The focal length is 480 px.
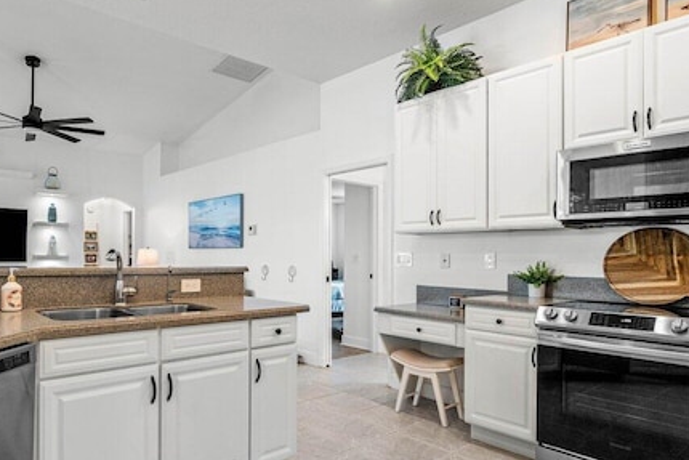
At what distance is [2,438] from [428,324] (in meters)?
2.65

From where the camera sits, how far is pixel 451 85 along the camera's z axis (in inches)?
142

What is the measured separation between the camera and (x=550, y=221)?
10.3 ft

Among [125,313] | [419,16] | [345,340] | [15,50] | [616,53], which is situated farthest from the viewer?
[345,340]

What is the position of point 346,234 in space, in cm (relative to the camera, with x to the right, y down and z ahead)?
(0, 7, 630)

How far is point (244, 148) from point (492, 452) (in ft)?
15.4

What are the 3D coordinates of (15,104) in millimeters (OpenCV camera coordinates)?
(-4116, -1564, 5647)

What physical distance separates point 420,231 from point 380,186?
2.27 m

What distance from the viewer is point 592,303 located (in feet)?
9.67

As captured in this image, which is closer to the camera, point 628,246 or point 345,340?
point 628,246

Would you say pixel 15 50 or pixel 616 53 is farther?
pixel 15 50

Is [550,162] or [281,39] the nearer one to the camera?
[550,162]

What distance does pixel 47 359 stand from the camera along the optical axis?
5.38 ft

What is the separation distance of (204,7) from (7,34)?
2468mm

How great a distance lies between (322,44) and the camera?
422 centimetres

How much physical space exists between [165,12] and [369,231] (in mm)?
3437

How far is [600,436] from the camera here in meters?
2.53

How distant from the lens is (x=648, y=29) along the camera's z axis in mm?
2822

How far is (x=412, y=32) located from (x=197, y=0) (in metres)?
1.71

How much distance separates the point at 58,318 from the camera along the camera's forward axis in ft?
6.96

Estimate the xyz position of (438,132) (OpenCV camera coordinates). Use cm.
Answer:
(65, -70, 366)

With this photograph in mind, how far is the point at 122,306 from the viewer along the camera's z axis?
7.87ft

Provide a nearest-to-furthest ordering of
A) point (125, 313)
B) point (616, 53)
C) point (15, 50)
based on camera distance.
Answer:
1. point (125, 313)
2. point (616, 53)
3. point (15, 50)
